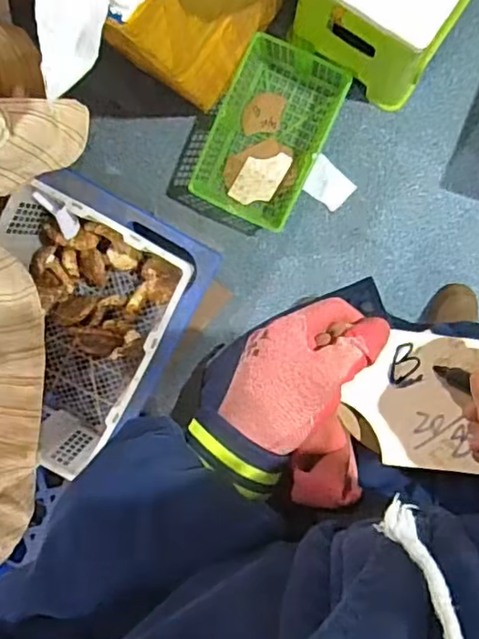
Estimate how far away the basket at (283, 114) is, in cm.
122.2
